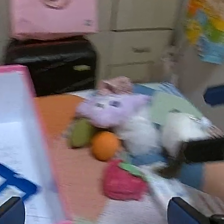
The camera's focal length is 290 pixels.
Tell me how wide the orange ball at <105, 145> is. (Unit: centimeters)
Around 4.6 centimeters

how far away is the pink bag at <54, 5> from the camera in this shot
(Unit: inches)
Around 37.4 inches

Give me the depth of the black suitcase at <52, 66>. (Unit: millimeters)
Around 997 millimeters

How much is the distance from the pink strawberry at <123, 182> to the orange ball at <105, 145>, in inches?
Around 2.8 inches

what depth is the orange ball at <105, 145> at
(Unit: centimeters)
Around 42.4 centimeters

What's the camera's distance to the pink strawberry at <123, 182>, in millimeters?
Around 375 millimeters

